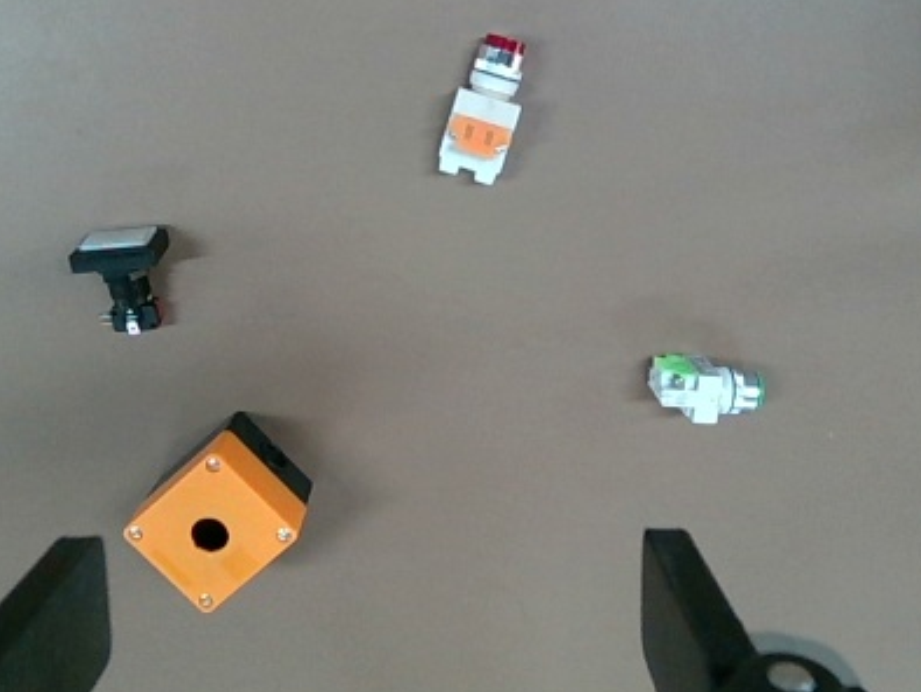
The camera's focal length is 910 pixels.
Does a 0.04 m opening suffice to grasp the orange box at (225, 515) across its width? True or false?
false
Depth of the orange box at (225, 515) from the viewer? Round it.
0.51 m
